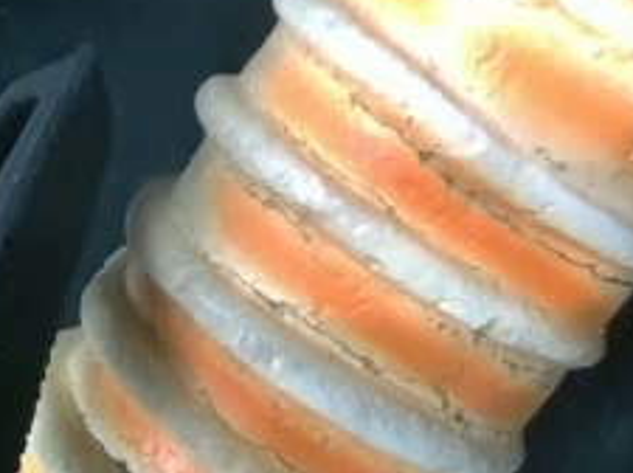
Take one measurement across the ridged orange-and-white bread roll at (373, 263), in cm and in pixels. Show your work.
Real size ≈ 5.5 cm
Endpoints: (203, 140), (552, 392)
Size in pixels = sqrt((552 - 203)^2 + (392 - 140)^2) = 430 px
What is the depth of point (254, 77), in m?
0.118
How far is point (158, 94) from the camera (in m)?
0.147
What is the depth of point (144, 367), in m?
0.114
